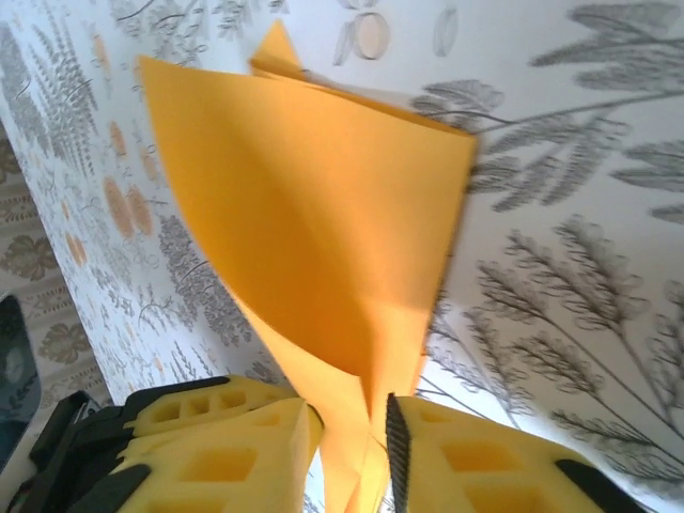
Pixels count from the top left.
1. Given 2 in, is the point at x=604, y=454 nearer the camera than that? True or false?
false
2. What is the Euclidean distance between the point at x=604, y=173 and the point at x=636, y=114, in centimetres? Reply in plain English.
The real-world distance between the point at x=604, y=173 and the point at x=636, y=114 is approximately 0.9 cm.
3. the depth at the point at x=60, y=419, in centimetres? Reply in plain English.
The point at x=60, y=419 sits 16.4 cm from the camera.
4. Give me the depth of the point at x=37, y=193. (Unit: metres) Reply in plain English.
The estimated depth of the point at x=37, y=193 from the camera is 0.477 m.
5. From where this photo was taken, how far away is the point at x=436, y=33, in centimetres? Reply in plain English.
Relative to the camera, the point at x=436, y=33 sits at a depth of 7.8 cm.
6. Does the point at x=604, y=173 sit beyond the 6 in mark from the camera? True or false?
false
